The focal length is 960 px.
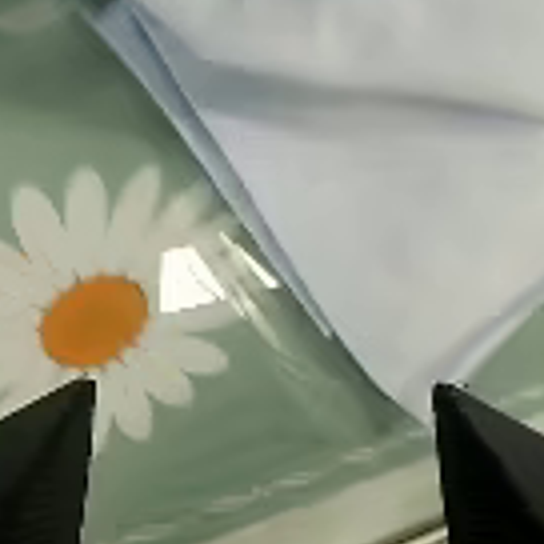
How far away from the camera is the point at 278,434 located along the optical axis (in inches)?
15.53

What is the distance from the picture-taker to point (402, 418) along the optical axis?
17.07 inches

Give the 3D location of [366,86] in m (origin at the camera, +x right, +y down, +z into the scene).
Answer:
(0.033, -0.065, 0.334)

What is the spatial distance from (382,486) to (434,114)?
7.30 inches

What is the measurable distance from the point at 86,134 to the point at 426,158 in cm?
13.8

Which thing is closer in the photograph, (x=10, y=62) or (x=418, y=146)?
(x=10, y=62)

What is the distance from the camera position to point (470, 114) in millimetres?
366

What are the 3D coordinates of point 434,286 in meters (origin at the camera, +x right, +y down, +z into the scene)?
(0.067, 0.006, 0.400)

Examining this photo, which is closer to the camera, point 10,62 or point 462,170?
point 10,62

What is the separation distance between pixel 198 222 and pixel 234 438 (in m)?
0.102

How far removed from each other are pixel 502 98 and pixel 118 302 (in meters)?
0.168

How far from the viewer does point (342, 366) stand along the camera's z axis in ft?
1.297

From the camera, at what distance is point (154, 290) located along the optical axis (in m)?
0.327

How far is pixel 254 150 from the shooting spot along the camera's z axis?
1.057ft

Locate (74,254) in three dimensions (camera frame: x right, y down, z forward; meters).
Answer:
(-0.063, -0.006, 0.305)

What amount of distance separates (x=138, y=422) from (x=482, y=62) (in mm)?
184

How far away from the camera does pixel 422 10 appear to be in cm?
33.2

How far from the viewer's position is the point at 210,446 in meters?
0.377

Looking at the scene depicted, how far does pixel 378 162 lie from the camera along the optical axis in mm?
353

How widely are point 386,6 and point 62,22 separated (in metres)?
0.113

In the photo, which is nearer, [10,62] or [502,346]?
[10,62]
